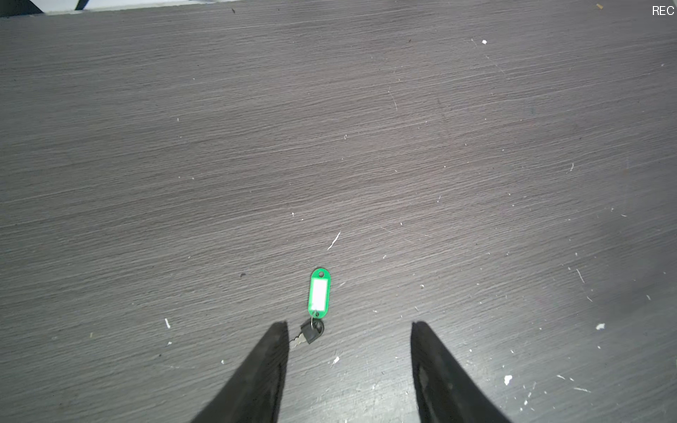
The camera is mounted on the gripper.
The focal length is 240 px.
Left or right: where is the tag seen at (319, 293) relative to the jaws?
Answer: Left for the tag seen at (319, 293).
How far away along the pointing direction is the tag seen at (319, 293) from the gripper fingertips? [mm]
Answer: 127 millimeters along the approach axis.
